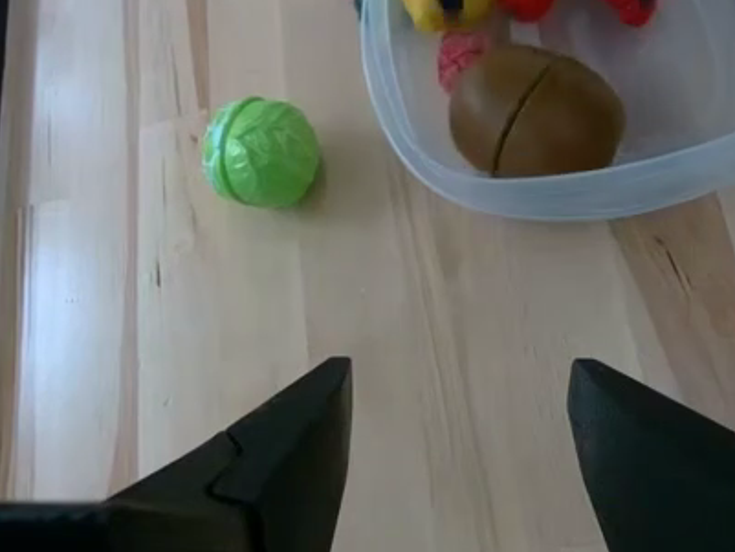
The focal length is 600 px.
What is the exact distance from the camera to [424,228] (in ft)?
0.842

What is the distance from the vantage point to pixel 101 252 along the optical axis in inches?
12.39

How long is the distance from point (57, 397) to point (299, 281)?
134mm

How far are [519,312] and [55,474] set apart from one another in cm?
22.5

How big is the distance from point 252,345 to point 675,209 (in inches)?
7.33

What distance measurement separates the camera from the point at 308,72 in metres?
0.304

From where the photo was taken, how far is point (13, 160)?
0.358 m

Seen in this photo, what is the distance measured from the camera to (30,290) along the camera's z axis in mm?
324

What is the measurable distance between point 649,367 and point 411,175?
12.9cm

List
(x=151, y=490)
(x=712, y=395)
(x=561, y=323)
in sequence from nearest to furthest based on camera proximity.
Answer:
(x=151, y=490), (x=712, y=395), (x=561, y=323)

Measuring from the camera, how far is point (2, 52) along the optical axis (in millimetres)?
391

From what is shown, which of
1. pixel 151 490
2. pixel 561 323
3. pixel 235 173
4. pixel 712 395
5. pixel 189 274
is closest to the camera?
pixel 151 490

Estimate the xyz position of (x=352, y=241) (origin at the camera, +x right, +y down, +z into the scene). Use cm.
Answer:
(-0.6, -1.5, 26.7)

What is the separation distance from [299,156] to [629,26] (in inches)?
6.11

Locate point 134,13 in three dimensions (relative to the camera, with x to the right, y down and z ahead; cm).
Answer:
(-13.5, -15.3, 36.1)

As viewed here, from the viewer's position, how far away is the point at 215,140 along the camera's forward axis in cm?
26.3

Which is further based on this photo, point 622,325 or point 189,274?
point 189,274

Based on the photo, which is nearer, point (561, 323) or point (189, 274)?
point (561, 323)

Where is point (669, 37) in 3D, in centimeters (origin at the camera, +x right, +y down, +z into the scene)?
(12.9, -10.2, 24.3)

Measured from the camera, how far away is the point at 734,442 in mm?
70

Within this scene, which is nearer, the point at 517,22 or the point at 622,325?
the point at 622,325

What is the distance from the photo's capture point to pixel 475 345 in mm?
234

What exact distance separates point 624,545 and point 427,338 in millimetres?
160
